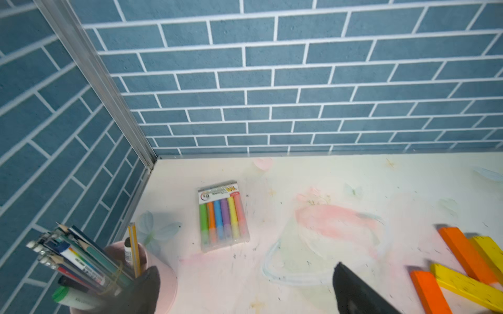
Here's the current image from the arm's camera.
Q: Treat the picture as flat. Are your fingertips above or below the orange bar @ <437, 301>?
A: above
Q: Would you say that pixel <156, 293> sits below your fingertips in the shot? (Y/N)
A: Y
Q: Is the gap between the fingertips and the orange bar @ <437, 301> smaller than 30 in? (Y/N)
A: Y
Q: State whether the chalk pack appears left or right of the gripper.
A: left
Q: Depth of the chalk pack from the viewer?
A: 15.3 in
